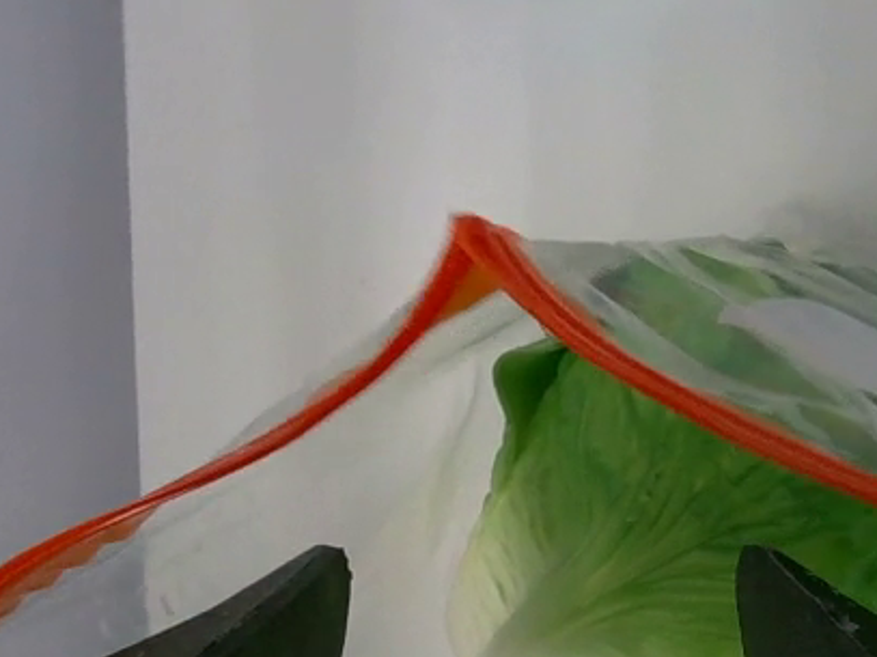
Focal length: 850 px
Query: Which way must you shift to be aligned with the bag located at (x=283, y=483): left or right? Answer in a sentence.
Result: In this image, the bag located at (x=283, y=483) sits on the gripper's left.
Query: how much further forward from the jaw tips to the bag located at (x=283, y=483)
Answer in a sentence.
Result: The approach depth from the fingertips to the bag located at (x=283, y=483) is about 0.215 metres.
